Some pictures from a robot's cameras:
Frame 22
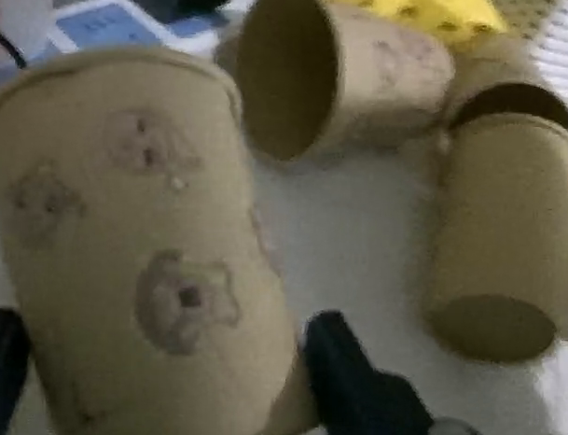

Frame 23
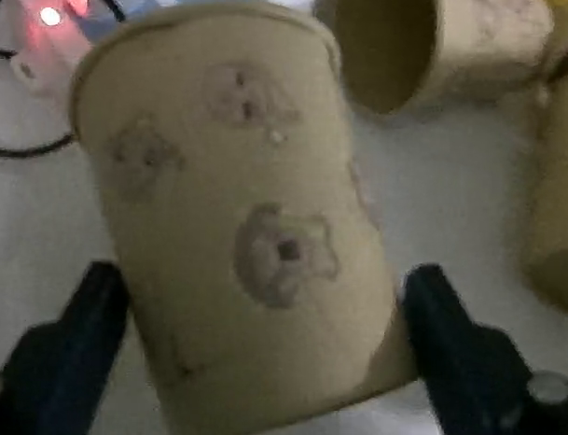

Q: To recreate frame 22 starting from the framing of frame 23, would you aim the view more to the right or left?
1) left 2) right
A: 2
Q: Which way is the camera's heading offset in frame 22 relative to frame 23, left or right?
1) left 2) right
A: 2
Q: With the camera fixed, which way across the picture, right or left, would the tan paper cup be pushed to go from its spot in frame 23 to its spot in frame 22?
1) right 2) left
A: 2
